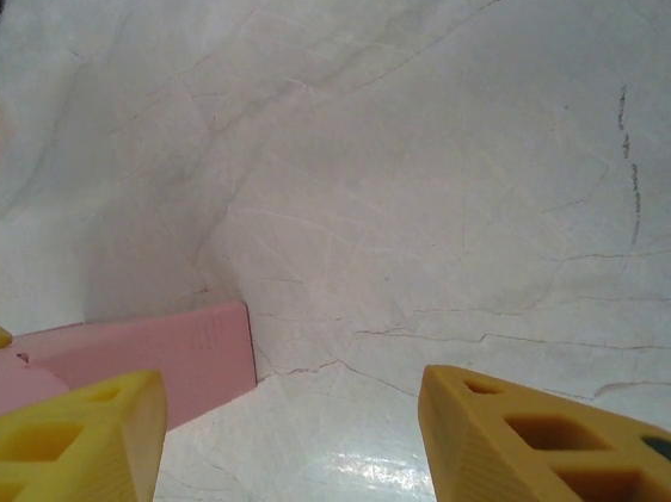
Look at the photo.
**To drag the pink paper box @ (164, 353) away from the centre of the photo, which way should it be pulled, left or right?**
Left

**Is the horizontal gap from the pink paper box @ (164, 353) to the left edge bigger than half the image width?**
No

